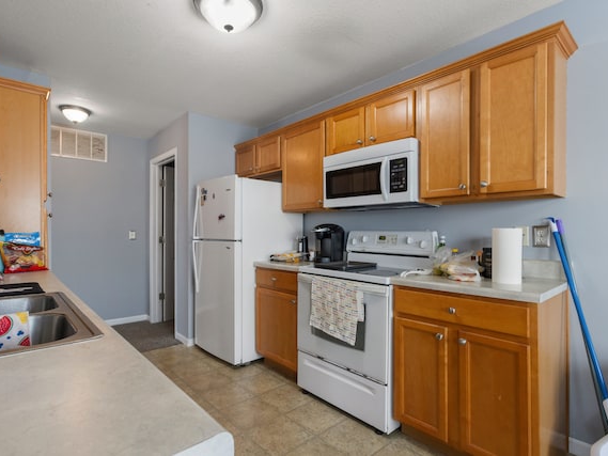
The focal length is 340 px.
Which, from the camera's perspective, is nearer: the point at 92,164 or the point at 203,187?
the point at 203,187

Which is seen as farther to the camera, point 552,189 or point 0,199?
point 0,199

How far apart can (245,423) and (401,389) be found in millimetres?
989

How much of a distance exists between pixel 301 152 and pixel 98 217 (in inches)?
110

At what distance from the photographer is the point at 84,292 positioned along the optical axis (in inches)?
159

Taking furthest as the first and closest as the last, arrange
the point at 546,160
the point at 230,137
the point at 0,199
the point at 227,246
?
1. the point at 230,137
2. the point at 227,246
3. the point at 0,199
4. the point at 546,160

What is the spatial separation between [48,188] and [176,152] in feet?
4.65

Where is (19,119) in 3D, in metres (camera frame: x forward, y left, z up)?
(2.24, 1.89, 0.72)

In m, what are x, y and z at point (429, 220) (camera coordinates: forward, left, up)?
(2.50, -0.90, 0.05)

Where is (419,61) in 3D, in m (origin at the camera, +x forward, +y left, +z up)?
(2.57, -0.85, 1.23)

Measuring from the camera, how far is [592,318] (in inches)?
73.3

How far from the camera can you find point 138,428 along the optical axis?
49 centimetres

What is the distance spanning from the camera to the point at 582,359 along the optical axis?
188cm

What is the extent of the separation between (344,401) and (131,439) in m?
2.01

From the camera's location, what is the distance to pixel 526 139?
5.95ft

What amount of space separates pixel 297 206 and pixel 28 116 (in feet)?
6.72

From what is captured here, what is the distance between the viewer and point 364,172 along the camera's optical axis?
2476mm

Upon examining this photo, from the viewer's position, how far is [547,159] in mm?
1761

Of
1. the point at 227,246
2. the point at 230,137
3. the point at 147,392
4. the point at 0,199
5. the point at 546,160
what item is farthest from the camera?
the point at 230,137

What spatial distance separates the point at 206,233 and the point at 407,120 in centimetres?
204

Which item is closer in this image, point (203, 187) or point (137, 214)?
point (203, 187)

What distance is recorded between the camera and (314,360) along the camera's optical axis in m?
2.44

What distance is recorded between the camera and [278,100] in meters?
3.29
